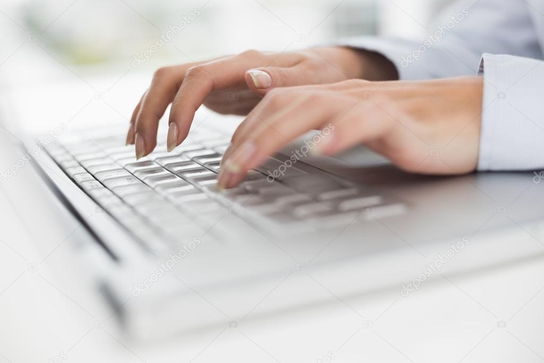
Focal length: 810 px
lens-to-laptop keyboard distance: 40.3 cm
